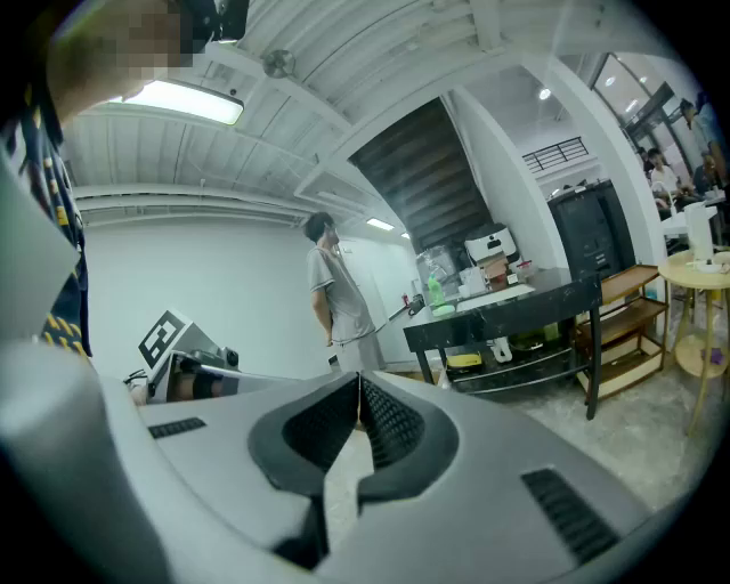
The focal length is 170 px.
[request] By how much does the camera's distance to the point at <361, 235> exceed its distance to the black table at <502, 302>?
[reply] 347 cm
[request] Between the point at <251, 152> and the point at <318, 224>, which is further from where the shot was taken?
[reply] the point at <251, 152>
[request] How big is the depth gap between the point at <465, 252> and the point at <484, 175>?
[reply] 77 cm
